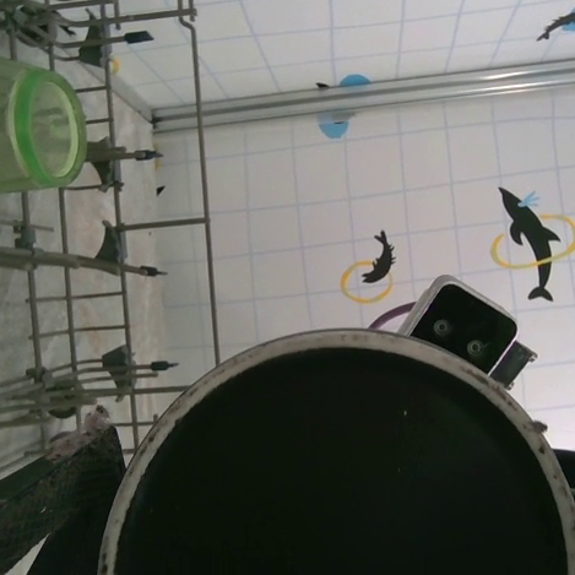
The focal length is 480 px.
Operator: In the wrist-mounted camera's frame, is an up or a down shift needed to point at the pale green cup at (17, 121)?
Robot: Up
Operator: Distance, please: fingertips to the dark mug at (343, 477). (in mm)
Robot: 7 millimetres
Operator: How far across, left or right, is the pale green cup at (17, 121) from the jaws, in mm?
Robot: 167 millimetres left
